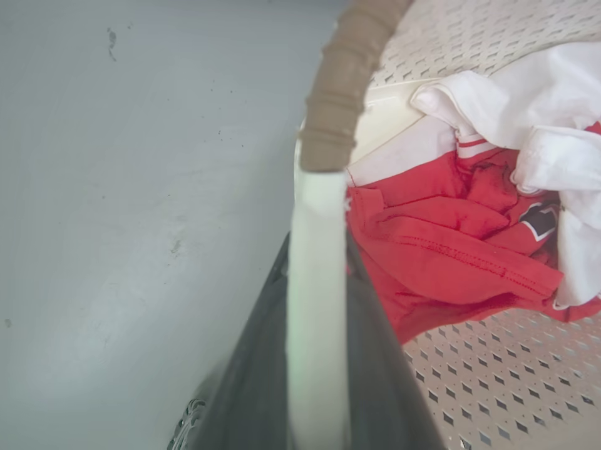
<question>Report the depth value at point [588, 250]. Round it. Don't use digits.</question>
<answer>Eighteen centimetres</answer>
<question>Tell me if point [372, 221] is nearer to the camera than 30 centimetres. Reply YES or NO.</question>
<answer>YES</answer>
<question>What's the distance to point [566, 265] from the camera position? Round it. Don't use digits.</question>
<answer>Eighteen centimetres</answer>
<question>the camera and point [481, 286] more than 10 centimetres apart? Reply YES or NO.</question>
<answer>YES</answer>
